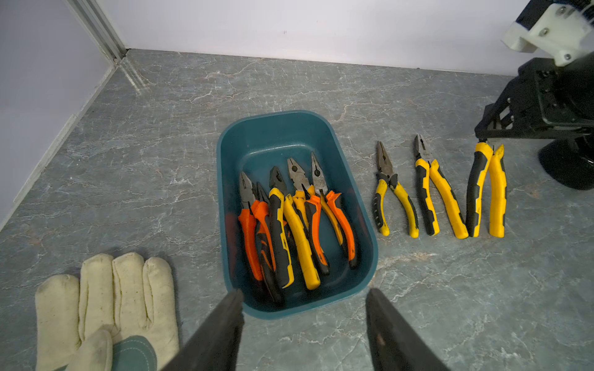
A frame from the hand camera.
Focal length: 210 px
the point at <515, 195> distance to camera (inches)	13.4
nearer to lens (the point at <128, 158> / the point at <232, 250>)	point at <232, 250>
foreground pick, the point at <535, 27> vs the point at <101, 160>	point at <535, 27>
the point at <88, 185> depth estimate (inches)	12.5
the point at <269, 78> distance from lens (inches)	17.7
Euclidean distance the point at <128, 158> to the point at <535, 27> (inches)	21.5
